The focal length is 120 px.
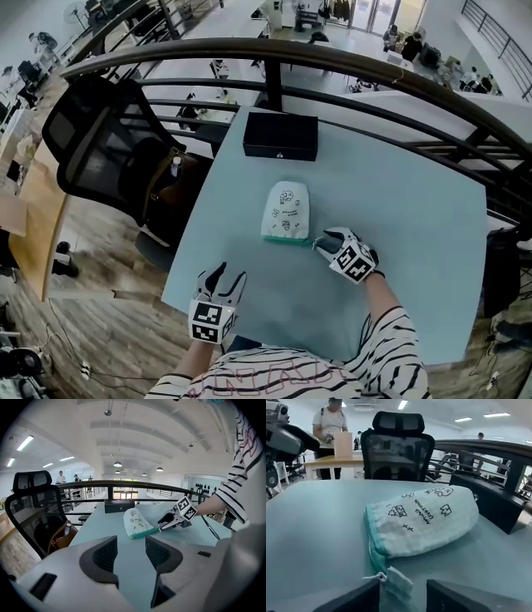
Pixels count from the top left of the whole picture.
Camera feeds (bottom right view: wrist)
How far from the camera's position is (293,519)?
203mm

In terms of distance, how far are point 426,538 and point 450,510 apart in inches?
2.46

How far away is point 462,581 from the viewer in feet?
0.403

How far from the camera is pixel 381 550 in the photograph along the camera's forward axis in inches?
5.61

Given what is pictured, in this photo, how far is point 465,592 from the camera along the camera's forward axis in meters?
0.065

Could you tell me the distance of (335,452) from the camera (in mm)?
1349

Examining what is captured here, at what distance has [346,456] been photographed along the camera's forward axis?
4.761ft

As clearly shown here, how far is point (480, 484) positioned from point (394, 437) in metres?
0.729

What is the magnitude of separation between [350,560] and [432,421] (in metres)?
5.750

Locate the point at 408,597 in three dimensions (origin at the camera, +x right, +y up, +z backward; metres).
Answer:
(0.010, -0.091, -0.101)

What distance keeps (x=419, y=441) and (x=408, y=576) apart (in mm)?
895

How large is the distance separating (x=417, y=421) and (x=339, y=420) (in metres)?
1.441

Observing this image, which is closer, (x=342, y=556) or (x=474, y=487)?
(x=342, y=556)

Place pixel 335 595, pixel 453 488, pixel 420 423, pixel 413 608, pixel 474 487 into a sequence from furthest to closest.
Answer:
pixel 420 423 → pixel 474 487 → pixel 453 488 → pixel 413 608 → pixel 335 595

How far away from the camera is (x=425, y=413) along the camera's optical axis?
426.7 centimetres

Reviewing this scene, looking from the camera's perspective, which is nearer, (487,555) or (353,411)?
(487,555)

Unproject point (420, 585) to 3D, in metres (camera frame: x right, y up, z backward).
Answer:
(0.025, -0.090, -0.118)

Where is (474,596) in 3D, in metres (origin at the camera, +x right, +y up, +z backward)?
(0.049, -0.057, -0.057)

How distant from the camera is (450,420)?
439.0cm

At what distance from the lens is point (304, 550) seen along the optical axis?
143 millimetres

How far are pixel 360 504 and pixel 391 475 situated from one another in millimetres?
647

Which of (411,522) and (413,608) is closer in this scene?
(413,608)

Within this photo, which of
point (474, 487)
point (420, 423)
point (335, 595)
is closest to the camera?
point (335, 595)
